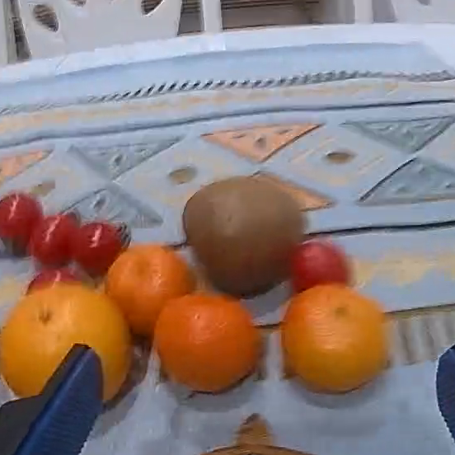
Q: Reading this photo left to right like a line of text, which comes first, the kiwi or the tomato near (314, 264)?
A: The kiwi.
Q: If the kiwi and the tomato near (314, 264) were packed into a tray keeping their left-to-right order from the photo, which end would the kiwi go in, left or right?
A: Left.
